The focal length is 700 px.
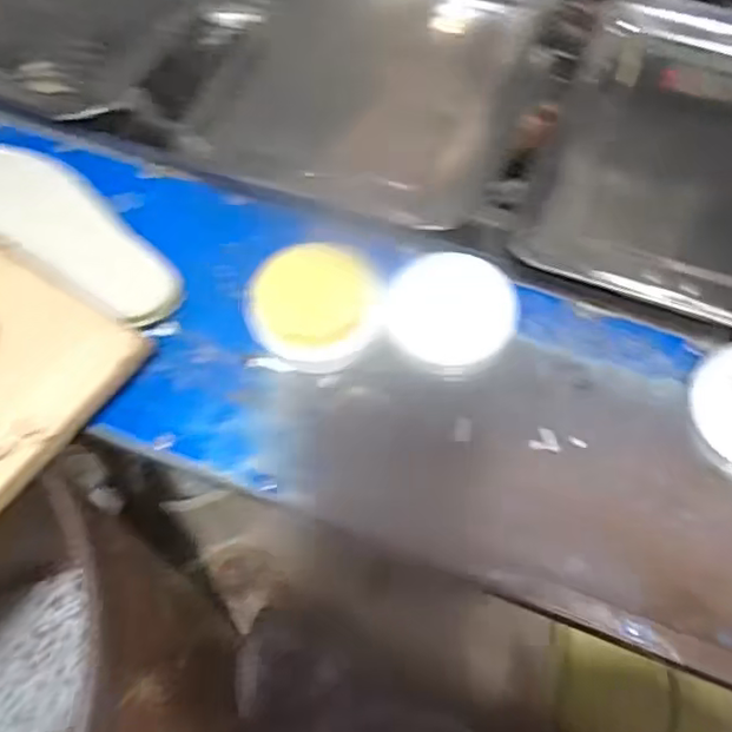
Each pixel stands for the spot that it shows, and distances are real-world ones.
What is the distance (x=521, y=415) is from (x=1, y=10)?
68.4 cm

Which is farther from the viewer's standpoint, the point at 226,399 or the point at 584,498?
the point at 226,399

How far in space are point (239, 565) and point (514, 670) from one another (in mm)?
415

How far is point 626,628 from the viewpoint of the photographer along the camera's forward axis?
45.2 centimetres

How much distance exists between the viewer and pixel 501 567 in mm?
483

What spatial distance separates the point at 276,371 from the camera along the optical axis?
22.04 inches

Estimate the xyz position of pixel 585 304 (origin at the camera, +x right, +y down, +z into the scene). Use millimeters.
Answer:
(180, -50, 557)

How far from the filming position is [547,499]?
50.4 cm

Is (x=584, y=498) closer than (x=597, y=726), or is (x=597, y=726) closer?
(x=584, y=498)

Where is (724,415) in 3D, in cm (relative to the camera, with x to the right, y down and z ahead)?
(27.0, 3.7, 50.5)

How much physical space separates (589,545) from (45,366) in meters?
0.406

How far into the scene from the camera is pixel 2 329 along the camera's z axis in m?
0.535

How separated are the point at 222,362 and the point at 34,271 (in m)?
0.153

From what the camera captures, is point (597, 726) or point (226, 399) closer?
point (226, 399)

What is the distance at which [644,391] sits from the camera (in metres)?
0.534

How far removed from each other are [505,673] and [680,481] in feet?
1.903

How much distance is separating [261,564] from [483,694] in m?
0.362

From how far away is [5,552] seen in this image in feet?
3.395

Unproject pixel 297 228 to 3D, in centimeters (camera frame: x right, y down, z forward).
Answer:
(-5.7, -12.2, 62.9)

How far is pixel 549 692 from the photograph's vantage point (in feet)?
3.086

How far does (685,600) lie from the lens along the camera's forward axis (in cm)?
45.8

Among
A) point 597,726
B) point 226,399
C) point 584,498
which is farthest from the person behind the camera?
point 597,726

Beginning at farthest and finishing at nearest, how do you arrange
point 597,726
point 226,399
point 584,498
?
point 597,726, point 226,399, point 584,498
